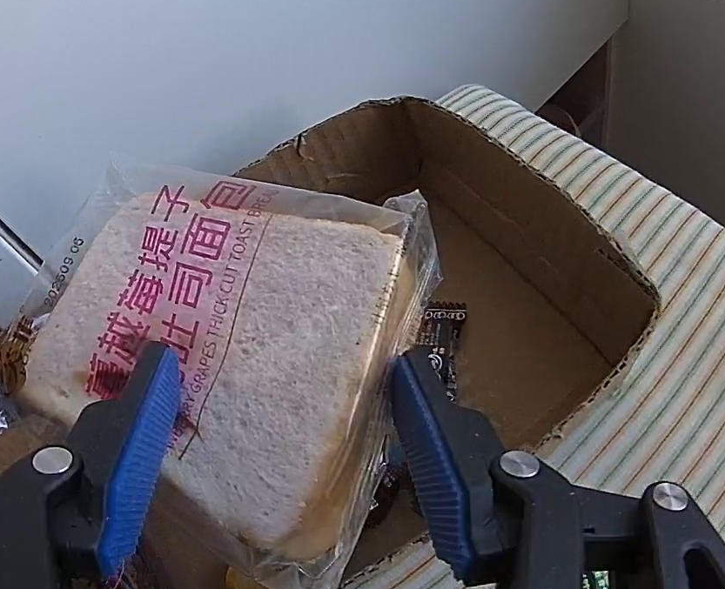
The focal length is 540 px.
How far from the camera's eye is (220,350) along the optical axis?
11.3cm

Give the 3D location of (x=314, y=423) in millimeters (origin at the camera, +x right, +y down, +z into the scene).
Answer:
(-9, 25, 102)

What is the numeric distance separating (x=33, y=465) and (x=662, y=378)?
0.741 feet

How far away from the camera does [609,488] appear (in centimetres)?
18.8

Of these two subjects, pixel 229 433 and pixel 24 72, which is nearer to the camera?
pixel 229 433

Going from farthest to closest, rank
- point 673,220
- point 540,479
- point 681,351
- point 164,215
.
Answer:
point 673,220 → point 681,351 → point 164,215 → point 540,479

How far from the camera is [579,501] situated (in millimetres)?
77

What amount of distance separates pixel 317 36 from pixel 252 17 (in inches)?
1.74

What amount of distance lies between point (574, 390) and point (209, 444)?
0.16 metres

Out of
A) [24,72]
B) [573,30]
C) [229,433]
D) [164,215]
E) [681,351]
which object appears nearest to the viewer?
[229,433]

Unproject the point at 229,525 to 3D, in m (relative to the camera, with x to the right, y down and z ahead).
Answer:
(-0.025, 0.048, 0.100)

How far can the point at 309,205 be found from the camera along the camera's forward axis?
4.72 inches

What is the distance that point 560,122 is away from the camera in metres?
0.60

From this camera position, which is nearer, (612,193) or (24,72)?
(24,72)

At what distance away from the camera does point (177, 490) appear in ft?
0.35

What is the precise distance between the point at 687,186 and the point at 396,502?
24.52 inches

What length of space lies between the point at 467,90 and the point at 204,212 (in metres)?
0.25

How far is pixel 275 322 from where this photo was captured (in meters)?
0.11

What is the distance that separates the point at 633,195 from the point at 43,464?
0.28 meters

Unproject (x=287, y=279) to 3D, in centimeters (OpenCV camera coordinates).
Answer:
(-1.6, -0.3, 11.4)

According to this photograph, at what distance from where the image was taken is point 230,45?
24.2 cm

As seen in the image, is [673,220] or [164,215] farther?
[673,220]

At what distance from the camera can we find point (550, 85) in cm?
47.7
